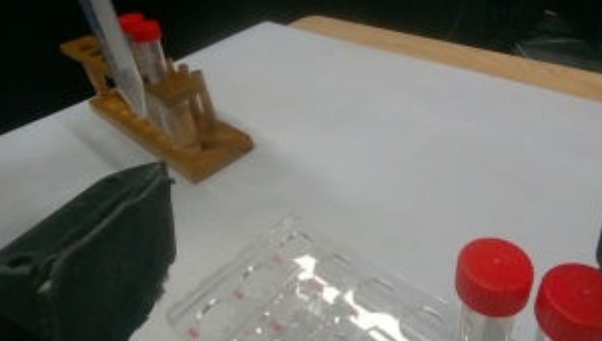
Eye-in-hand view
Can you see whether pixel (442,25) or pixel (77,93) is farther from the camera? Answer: Pixel (442,25).
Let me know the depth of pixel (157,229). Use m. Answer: ~0.083 m.
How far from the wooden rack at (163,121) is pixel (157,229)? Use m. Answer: ~0.338 m.
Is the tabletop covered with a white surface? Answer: Yes, most of the tabletop is white.
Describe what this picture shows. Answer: A white-topped table holds a wooden rack with tubes, a clear plastic piece with round holes, and red-capped clear tubes, with a dark gripper finger at the lower left.
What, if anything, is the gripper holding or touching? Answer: Nothing that can be seen
